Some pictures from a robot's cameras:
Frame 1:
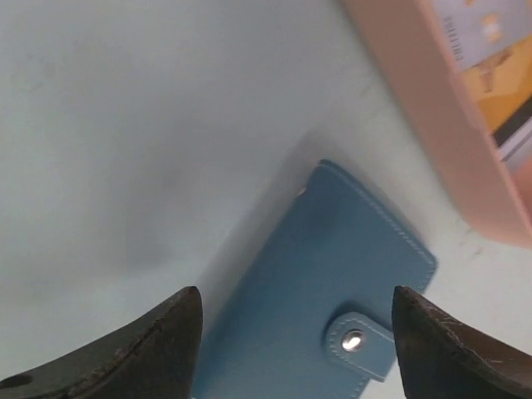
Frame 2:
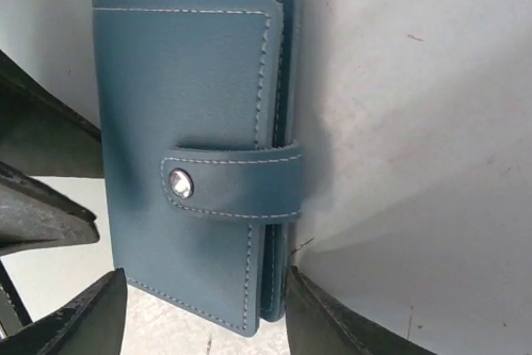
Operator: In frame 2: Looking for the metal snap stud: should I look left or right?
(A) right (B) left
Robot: (B) left
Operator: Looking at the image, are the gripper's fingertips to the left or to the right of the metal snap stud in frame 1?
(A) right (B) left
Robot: (B) left
